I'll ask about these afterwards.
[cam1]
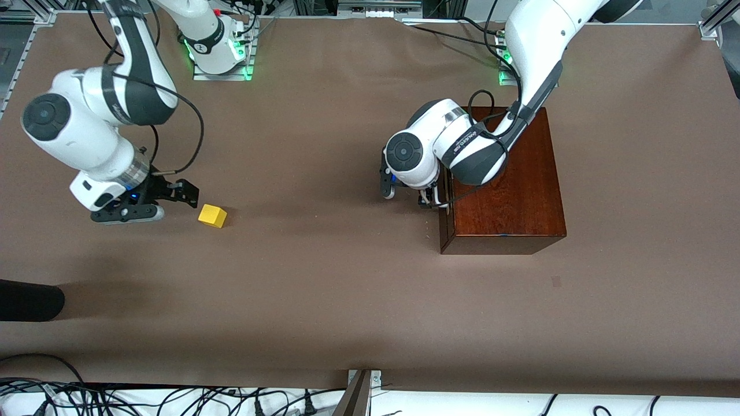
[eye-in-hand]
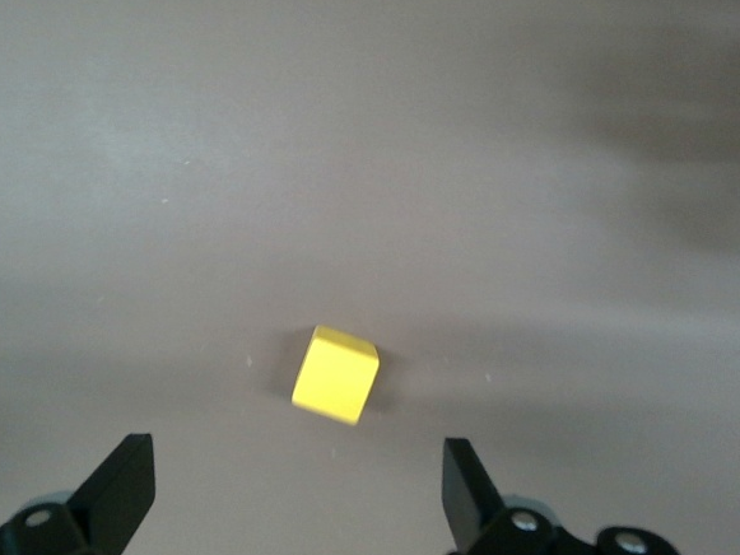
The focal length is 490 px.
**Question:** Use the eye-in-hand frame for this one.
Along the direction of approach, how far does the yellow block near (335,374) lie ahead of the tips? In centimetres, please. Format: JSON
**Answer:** {"answer_cm": 18.0}

